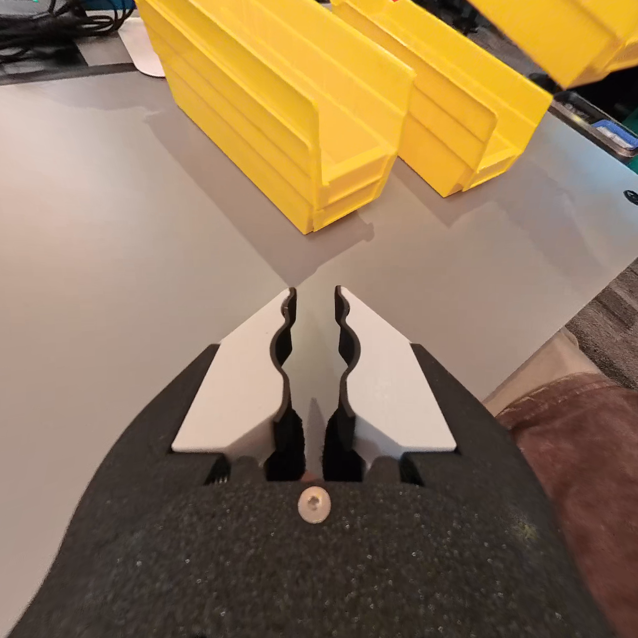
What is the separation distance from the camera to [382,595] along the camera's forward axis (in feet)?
0.131

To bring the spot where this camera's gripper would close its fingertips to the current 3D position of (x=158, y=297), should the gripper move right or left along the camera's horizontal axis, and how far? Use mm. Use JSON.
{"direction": "left", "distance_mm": 137}

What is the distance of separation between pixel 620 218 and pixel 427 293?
364 millimetres

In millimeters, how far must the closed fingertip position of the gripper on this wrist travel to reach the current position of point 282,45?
293

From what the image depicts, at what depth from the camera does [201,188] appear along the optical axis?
0.290 m

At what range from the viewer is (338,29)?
0.226 meters

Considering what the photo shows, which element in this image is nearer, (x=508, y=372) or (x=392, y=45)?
(x=508, y=372)

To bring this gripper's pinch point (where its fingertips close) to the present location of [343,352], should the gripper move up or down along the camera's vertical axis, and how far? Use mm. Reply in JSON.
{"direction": "down", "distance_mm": 29}

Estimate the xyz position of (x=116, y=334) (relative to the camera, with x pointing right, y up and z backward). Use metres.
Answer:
(-0.159, -0.012, -0.210)

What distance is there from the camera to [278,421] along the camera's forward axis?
0.069m

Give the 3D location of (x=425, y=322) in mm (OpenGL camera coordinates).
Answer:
(104, -3, -260)

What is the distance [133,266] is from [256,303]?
0.113 metres

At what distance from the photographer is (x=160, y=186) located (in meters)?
0.282

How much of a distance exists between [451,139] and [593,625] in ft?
1.229

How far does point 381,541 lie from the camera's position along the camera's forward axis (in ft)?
0.149

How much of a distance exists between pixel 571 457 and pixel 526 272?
0.629 feet

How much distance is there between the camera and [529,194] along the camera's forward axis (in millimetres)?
379

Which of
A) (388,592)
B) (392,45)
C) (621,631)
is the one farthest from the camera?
(392,45)

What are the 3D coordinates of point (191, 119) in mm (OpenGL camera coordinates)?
(-157, 246, -329)

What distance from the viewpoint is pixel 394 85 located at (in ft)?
0.708

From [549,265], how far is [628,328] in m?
1.344

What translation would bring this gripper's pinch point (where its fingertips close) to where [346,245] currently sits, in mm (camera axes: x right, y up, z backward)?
(29, 65, -134)

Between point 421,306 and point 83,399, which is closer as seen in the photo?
point 83,399

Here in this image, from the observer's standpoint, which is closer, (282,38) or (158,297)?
(158,297)

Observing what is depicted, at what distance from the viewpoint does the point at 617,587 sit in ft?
0.637

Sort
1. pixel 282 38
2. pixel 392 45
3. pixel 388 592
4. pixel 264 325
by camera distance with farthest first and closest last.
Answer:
pixel 392 45
pixel 282 38
pixel 264 325
pixel 388 592

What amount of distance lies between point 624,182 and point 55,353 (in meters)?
0.770
